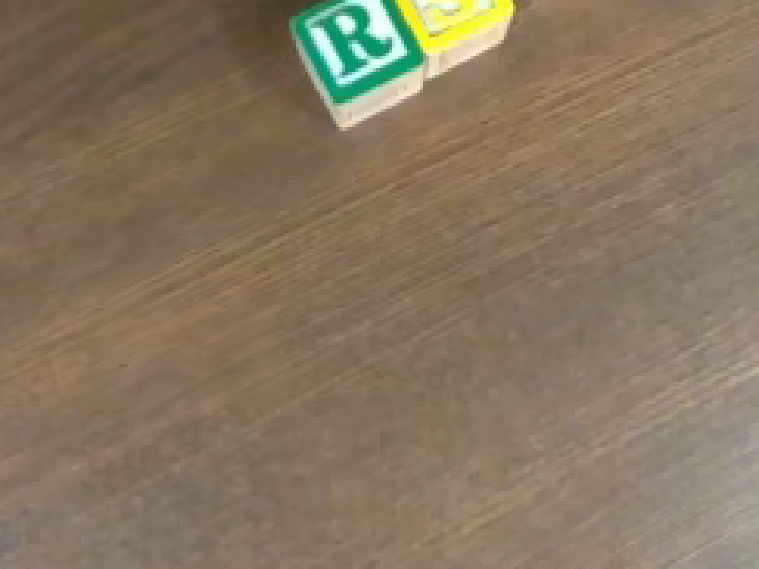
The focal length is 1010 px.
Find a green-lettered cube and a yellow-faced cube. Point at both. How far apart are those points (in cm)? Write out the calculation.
Green-lettered cube: at (349, 35), depth ≈ 29.0 cm
Yellow-faced cube: at (455, 1), depth ≈ 29.6 cm
Gap in the image plane ≈ 3.2 cm
Depth gap = 29.6 − 29.0 = 0.6 cm
Total distance = √(gap in the image plane² + depth gap²) = √(3.2² + 0.6²) = 3.3 cm
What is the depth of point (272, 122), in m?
0.32
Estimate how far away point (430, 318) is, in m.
0.31
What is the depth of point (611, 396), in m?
0.31
